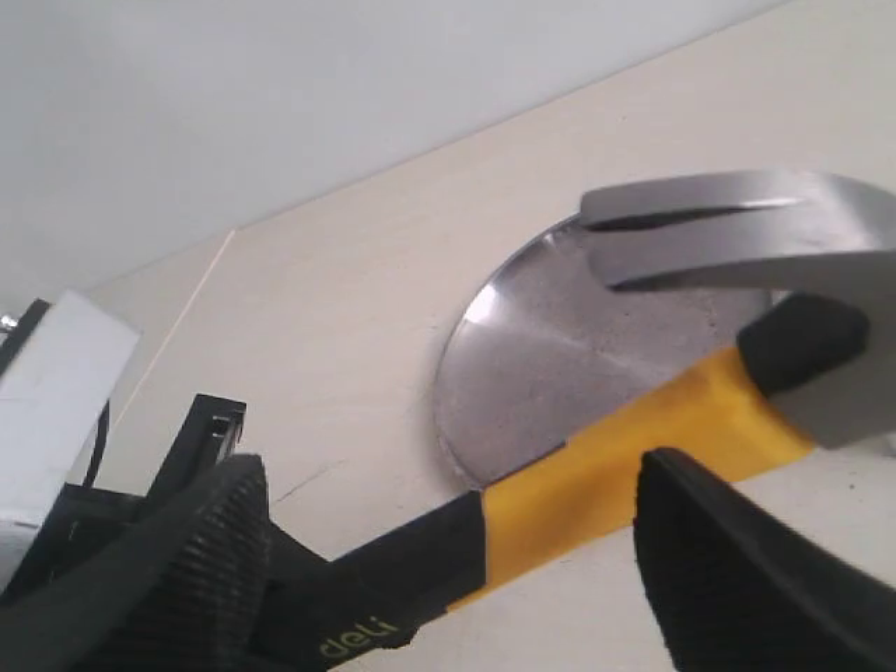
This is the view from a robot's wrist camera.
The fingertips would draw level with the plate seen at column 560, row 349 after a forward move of 25.6cm.
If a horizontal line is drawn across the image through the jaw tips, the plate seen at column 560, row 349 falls above it.
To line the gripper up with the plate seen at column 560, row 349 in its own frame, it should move 6.6cm to the right and 8.3cm down.
